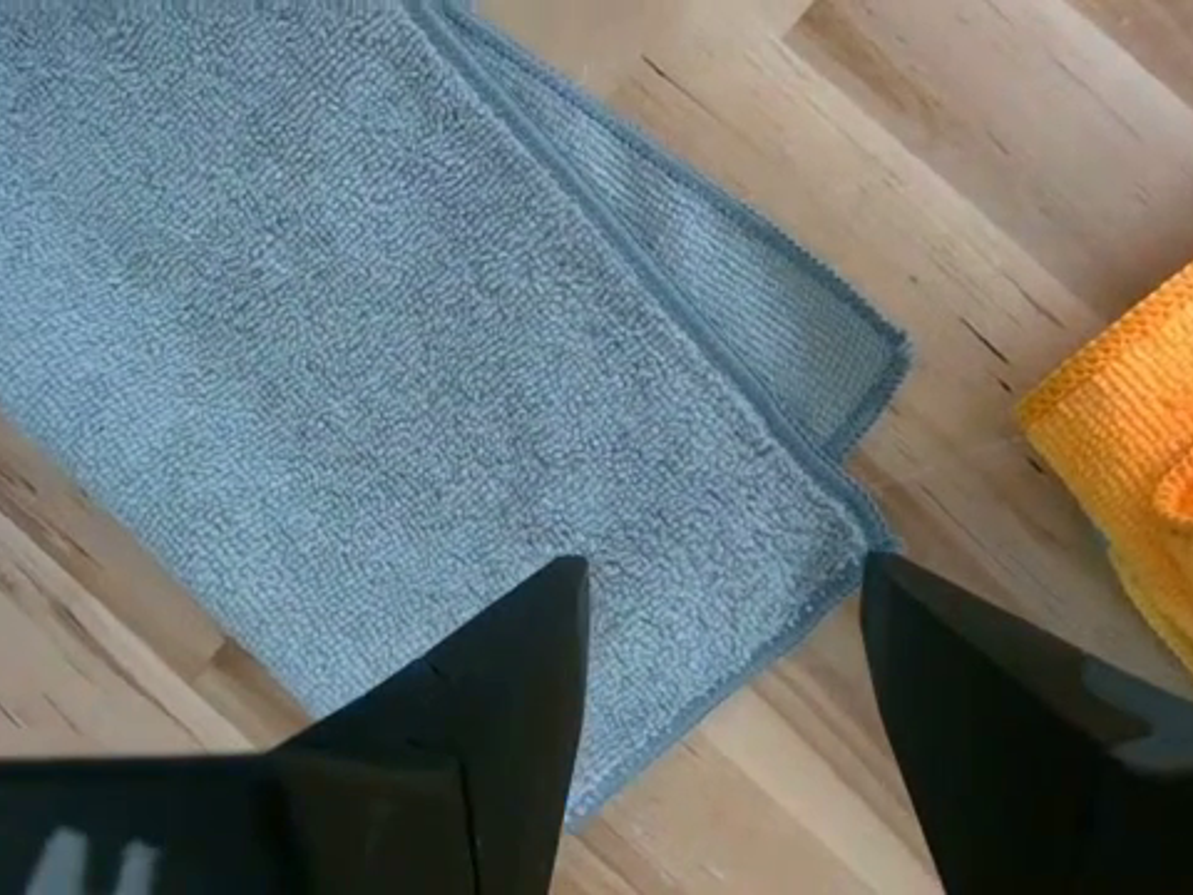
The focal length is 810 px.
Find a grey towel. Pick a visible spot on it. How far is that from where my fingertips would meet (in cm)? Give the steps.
Where the fingertips would meet: pixel (730, 587), depth ≈ 10.9 cm
Grey towel: pixel (391, 334), depth ≈ 19.9 cm
Forward = object depth - fingertip depth = 19.9 - 10.9 = 9.0 cm
Right of the fingertips ≈ -7.5 cm
Down from the fingertips ≈ -4.7 cm
Distance = √(forward² + right² + down²) = √(9.0² + (-7.5)² + (-4.7)²) = 12.6 cm
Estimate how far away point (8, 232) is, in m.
0.210
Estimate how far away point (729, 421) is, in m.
0.191
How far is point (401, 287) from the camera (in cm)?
19.8
